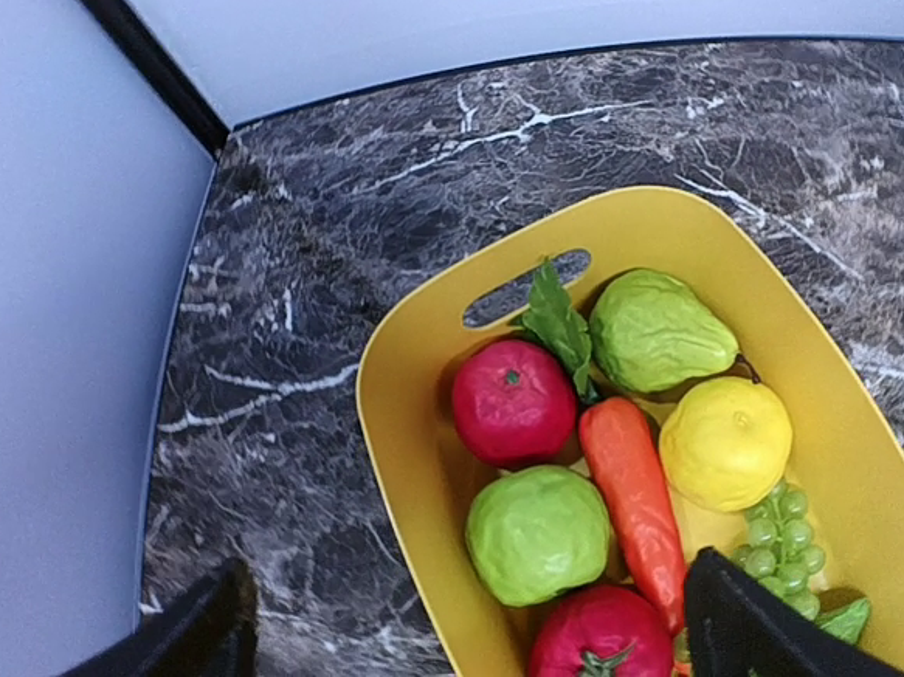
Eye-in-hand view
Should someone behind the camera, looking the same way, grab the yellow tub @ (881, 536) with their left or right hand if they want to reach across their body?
left
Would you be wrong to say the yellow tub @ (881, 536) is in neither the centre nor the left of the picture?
no
